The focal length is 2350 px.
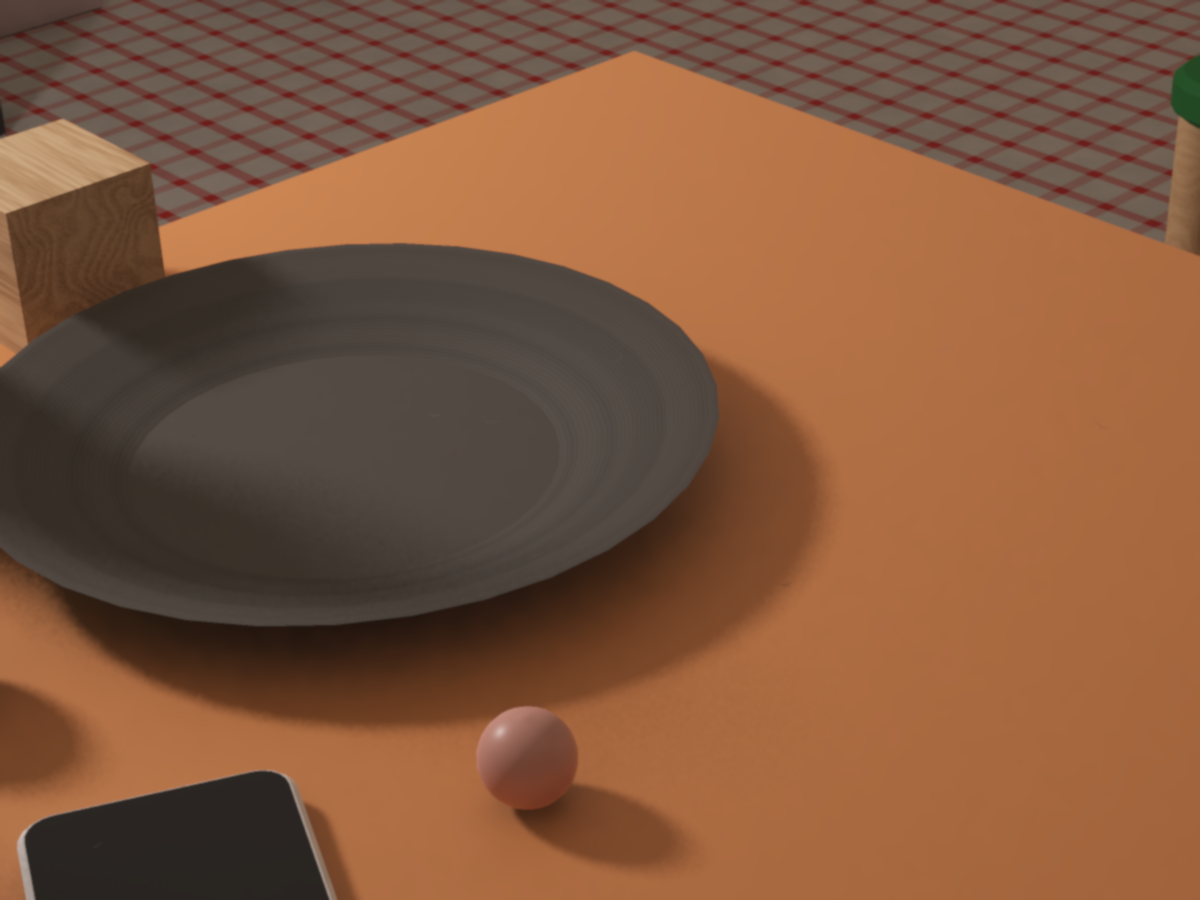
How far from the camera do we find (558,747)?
592 mm

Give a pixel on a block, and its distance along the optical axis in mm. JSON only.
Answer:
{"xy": [70, 227], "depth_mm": 808}

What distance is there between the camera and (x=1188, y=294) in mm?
841

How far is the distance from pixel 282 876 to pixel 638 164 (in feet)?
1.469

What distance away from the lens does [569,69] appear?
109.84 inches

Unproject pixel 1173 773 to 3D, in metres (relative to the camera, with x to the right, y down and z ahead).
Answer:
(0.149, 0.084, 0.610)

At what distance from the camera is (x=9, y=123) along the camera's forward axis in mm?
2691

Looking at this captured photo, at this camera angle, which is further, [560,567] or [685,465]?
[685,465]

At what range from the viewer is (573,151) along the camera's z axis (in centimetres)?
96.3

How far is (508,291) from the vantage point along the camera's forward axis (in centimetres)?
81.9

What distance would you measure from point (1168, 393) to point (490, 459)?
0.227m

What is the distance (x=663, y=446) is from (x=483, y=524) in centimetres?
6.1

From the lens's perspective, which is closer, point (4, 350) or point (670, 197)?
point (4, 350)

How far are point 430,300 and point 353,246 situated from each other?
40 mm

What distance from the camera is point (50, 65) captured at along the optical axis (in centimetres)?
284.4

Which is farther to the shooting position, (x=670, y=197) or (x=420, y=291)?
(x=670, y=197)

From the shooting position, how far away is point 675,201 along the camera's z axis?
0.919 m

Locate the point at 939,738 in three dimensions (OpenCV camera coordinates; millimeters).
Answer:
(90, 77, 625)
